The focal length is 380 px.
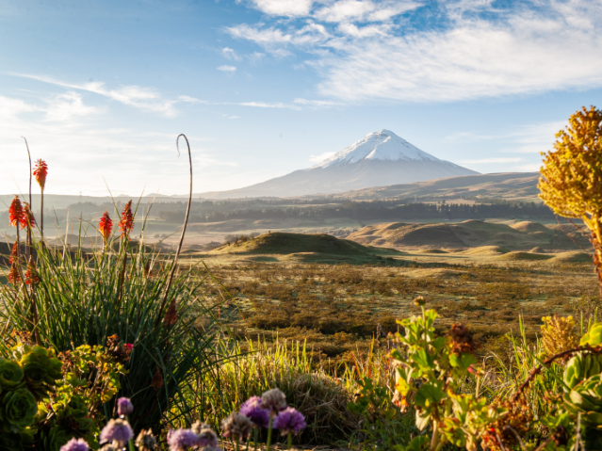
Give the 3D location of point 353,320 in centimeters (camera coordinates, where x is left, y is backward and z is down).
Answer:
(-211, -1527, 382)

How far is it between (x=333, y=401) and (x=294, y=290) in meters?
18.9

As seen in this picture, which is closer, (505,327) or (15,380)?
(15,380)

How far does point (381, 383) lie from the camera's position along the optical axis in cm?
341

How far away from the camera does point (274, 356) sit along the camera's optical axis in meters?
4.02

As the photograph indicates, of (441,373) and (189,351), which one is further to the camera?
(189,351)

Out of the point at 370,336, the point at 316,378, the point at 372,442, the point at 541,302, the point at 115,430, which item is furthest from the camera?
the point at 541,302

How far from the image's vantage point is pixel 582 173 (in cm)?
140

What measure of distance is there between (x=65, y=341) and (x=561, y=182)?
265cm

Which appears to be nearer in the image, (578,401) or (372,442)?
(578,401)

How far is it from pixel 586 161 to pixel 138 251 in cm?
276

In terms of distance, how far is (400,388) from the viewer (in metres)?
1.42

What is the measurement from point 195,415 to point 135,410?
2.08 feet

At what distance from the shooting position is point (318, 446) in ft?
8.47

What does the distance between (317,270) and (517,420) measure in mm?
28938

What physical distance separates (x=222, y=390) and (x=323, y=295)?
17.8m

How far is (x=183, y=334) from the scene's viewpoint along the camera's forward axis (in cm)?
256

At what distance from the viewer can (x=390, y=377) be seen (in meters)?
3.18

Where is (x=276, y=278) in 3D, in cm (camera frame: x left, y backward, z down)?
(166, -2595, 360)

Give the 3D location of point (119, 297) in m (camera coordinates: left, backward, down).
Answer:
(1.14, -2.39, 0.45)

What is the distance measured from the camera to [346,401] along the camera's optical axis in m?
3.15

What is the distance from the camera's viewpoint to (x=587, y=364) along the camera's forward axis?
153 cm

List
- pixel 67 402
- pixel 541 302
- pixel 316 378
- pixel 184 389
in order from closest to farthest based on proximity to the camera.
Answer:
1. pixel 67 402
2. pixel 184 389
3. pixel 316 378
4. pixel 541 302
